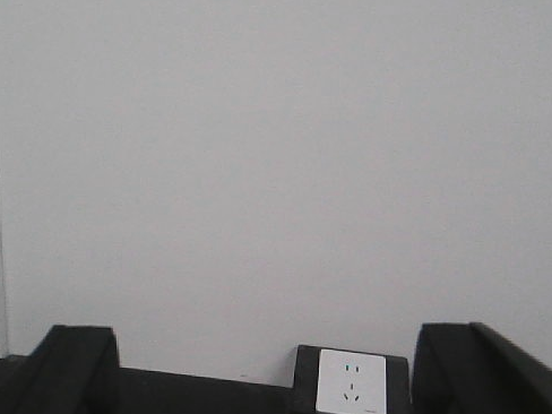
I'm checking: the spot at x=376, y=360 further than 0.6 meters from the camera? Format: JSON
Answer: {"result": true}
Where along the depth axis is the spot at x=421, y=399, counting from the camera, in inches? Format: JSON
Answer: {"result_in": 4.3}
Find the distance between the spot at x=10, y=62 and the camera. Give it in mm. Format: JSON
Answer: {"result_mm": 709}
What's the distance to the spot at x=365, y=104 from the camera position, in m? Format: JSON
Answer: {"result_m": 0.670}
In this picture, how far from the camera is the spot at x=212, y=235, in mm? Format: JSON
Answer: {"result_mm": 732}
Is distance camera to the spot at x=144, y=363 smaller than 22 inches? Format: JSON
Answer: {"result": false}
